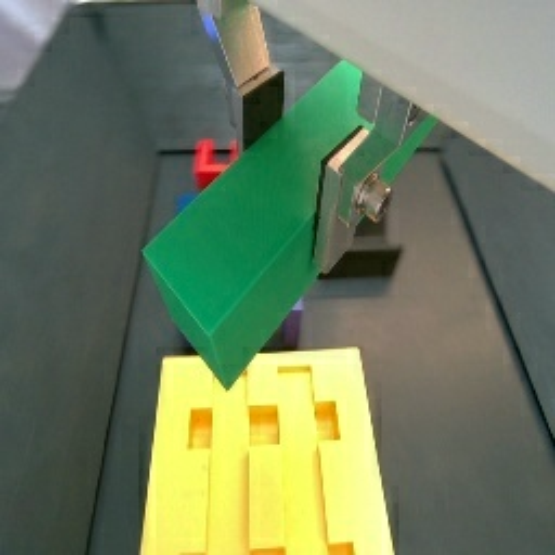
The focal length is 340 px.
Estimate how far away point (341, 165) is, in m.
0.117
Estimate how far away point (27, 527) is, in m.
0.312
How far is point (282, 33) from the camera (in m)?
0.622
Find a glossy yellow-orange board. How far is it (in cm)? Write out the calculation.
Position in the image: (282, 460)
Edge pixels: (152, 452), (373, 452)
Span in the image = 373 - 152 = 221 px
Real span ≈ 22.6 cm
Depth = focal length × real span / span in the image = 340 × 22.6 / 221 = 34.8 cm
